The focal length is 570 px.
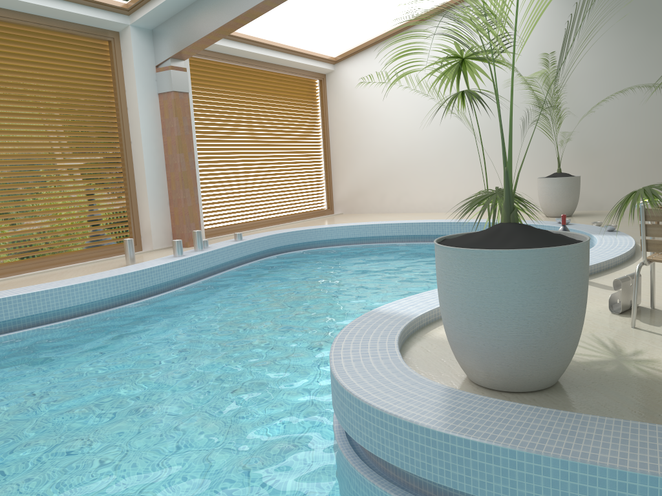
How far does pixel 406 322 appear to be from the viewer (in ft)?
11.0

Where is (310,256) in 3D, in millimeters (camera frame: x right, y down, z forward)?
(-298, 128, 8392)

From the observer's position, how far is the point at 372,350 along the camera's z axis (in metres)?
2.90

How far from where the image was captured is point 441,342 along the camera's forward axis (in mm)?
3209

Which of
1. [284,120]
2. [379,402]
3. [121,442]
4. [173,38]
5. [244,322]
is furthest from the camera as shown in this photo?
[284,120]

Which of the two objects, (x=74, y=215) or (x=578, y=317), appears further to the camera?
(x=74, y=215)

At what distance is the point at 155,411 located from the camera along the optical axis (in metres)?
3.15

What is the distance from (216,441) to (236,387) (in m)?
0.69

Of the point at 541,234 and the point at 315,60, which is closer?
the point at 541,234

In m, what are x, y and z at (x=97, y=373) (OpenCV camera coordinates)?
(-1.55, 0.84, 3.82)

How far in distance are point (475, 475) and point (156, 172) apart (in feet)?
23.2

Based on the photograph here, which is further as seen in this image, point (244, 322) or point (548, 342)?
point (244, 322)

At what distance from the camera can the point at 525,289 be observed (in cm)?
226

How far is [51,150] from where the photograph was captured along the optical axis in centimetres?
723

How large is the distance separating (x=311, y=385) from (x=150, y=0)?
6.09 meters

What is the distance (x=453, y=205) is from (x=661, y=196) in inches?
139

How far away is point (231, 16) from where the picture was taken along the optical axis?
7.23 m

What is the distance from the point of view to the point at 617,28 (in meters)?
9.37

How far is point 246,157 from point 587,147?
599cm

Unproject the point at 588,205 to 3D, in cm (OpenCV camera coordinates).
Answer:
(449, -75, 1000)

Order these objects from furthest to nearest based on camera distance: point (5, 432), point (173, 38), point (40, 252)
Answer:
point (173, 38) → point (40, 252) → point (5, 432)

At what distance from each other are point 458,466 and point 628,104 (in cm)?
927

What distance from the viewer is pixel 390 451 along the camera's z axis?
7.13ft
